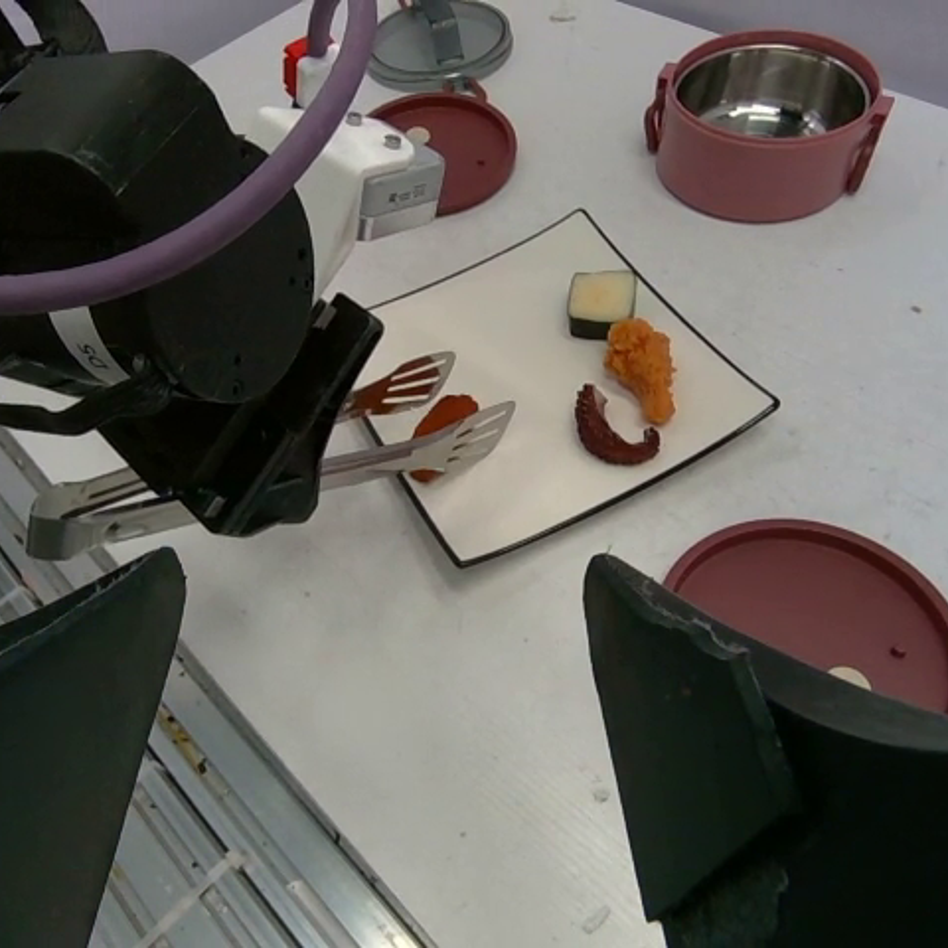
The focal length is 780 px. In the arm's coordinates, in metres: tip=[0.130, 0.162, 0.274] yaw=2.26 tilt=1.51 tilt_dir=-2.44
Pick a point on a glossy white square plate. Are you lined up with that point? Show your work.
Glossy white square plate: at (544, 484)
Where the gripper would land, going straight down: (473, 846)
Gap right in the picture: about 0.050 m
Gap up in the picture: about 0.192 m
Picture right, in the arm's axes = (cos(yaw), sin(yaw)) = (cos(2.26), sin(2.26)) = (-0.636, 0.772)
Picture up, in the arm's axes = (-sin(yaw), cos(yaw)) = (-0.772, -0.636)
Move = gap right * picture right + gap up * picture up = 0.050 * (-0.636, 0.772) + 0.192 * (-0.772, -0.636) = (-0.180, -0.084) m
Target = tip + move = (0.130, 0.162) + (-0.180, -0.084) = (-0.050, 0.078) m
Length of the move = sqrt((-0.180)^2 + (-0.084)^2) = 0.199 m
Lined up (within 0.02 m)? 0.199 >= 0.02, so no
